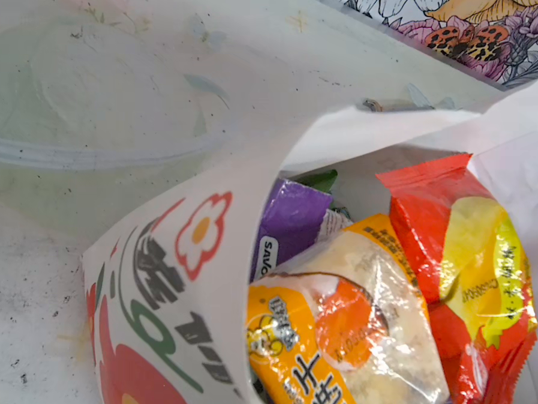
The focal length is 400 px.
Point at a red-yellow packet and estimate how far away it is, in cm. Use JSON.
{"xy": [458, 238], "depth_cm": 15.5}
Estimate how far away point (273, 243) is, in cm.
15.1
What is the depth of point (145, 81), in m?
0.385
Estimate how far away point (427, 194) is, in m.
0.157
